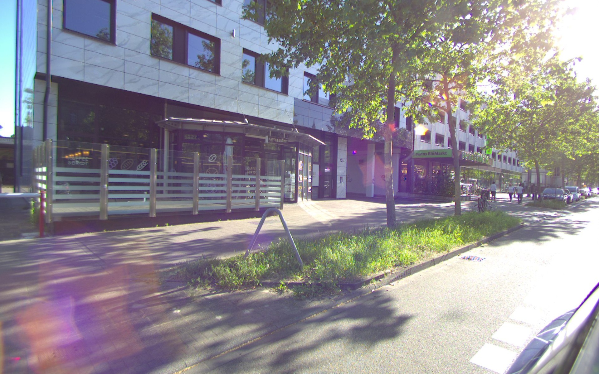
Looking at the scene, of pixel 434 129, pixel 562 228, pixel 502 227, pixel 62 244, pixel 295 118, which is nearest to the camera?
pixel 62 244

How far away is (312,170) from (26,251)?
14.2 m

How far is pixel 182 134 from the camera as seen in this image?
1280 cm

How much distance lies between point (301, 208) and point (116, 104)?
28.0ft

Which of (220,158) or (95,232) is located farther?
(220,158)

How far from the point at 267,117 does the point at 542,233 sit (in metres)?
11.9

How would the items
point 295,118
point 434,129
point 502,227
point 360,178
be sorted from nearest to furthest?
point 502,227, point 295,118, point 360,178, point 434,129

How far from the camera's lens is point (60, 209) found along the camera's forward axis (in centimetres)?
729

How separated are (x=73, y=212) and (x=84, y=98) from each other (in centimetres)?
609

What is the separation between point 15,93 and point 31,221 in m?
14.8

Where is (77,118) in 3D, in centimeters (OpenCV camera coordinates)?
(-828, -238, 1177)

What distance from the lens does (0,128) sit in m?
41.4

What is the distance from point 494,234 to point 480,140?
45.8m

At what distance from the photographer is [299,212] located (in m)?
12.6

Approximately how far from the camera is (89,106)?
1213 centimetres

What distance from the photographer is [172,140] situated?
1350 centimetres

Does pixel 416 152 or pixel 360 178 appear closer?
pixel 416 152

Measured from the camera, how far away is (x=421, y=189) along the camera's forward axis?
86.2ft

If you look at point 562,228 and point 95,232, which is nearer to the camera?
point 95,232

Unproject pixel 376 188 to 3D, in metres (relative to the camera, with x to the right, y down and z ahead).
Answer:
(7.64, 0.45, 29.16)

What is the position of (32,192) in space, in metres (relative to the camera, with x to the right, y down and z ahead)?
(-5.85, 0.18, 6.88)

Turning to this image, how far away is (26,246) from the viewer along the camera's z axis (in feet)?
19.4

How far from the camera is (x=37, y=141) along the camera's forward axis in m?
10.1
